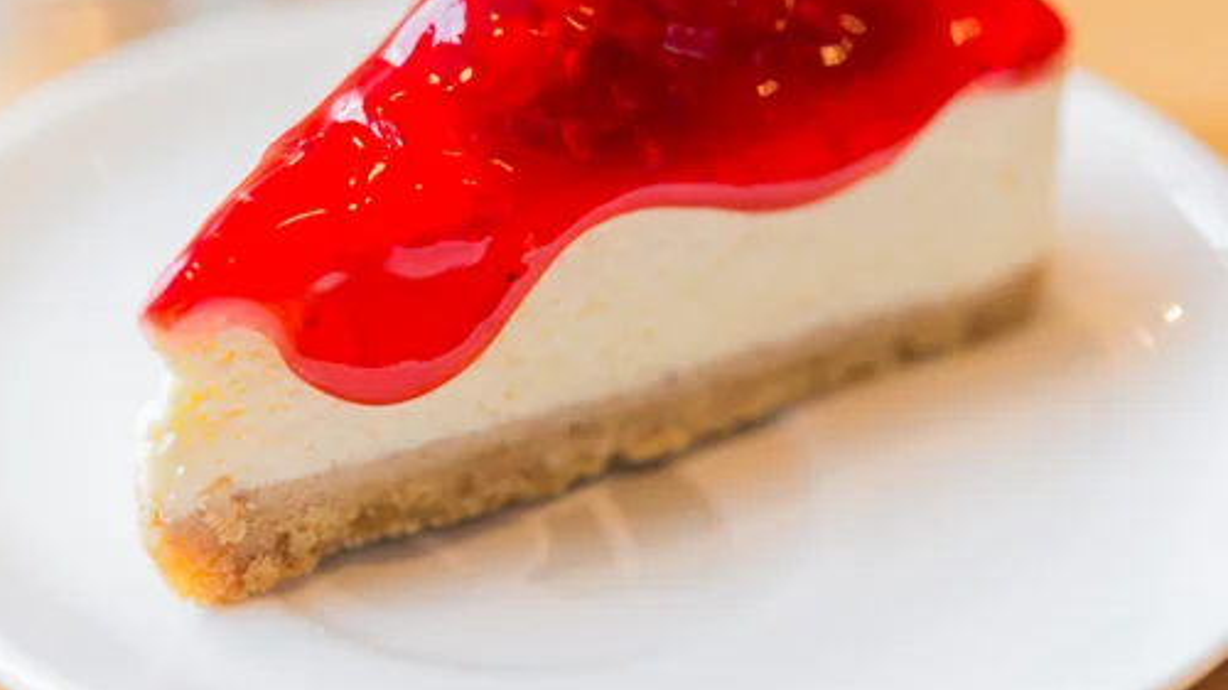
Q: distance between the cheesecake slice near column 595, row 227 and the red sauce drip near column 595, row 116? I need it in centimetres. Return JSON. -> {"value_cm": 1.2}
